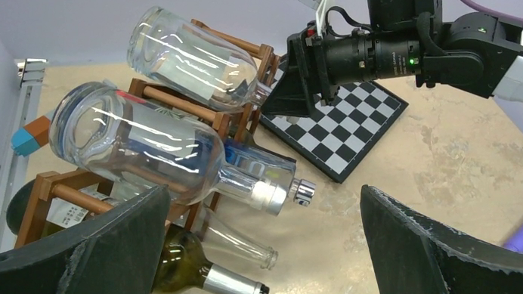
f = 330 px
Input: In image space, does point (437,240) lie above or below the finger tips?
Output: Below
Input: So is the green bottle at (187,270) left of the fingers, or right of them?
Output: Left
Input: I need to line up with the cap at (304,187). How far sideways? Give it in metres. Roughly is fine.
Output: Right: 0.04m
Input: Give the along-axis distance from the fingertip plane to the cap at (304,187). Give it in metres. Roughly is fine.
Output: 0.16m
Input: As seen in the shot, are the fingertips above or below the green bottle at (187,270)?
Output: Above
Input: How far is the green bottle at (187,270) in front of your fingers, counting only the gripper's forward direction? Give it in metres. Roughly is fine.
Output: 0.04m
